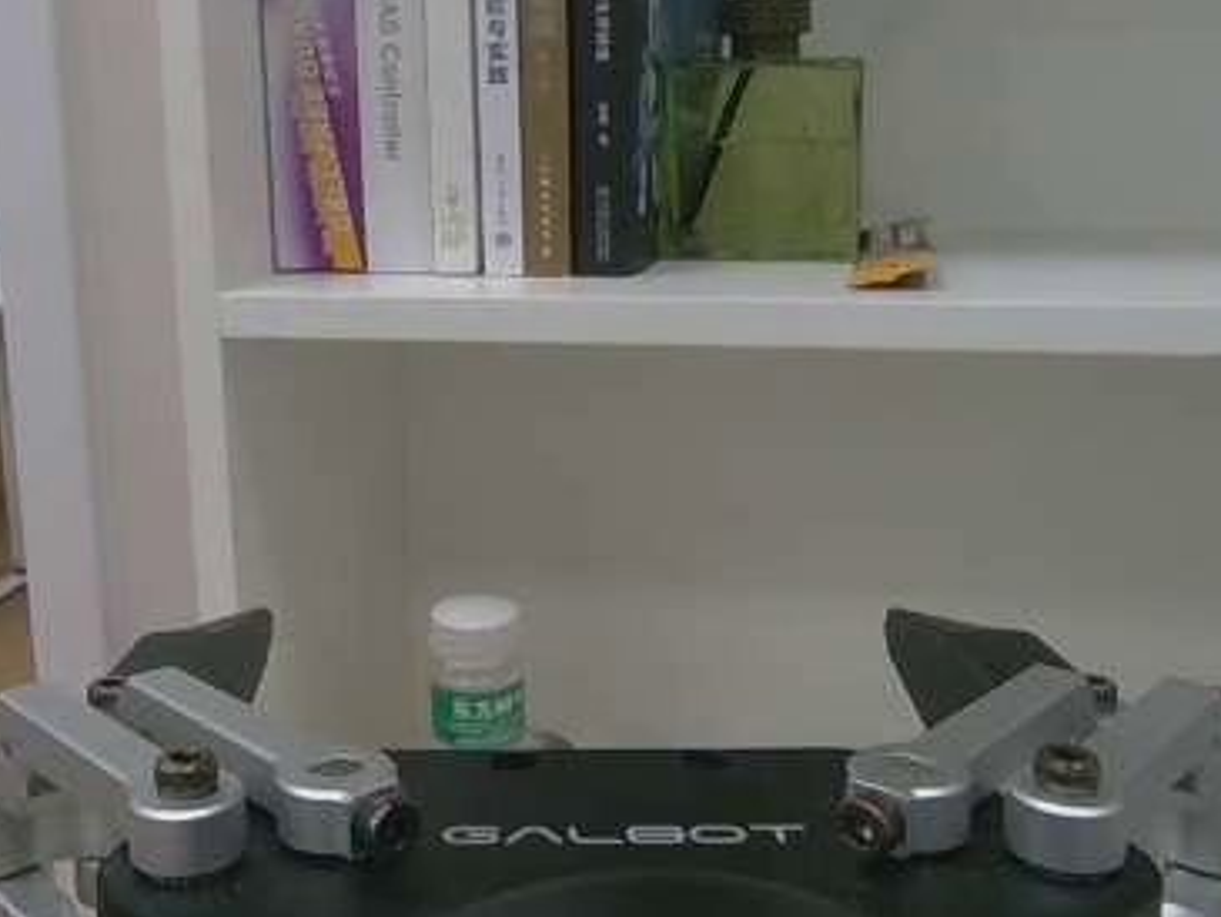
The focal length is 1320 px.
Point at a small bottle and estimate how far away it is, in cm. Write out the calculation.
Location: (476, 630)
Edge pixels: (433, 672), (520, 672)
Apparent span = 520 − 433 = 87 px
Physical span ≈ 3.7 cm
Depth = focal length × physical span ÷ apparent span = 1320 × 3.7 ÷ 87 = 56.1 cm
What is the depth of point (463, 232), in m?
0.560
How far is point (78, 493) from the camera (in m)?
0.837
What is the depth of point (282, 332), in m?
0.531
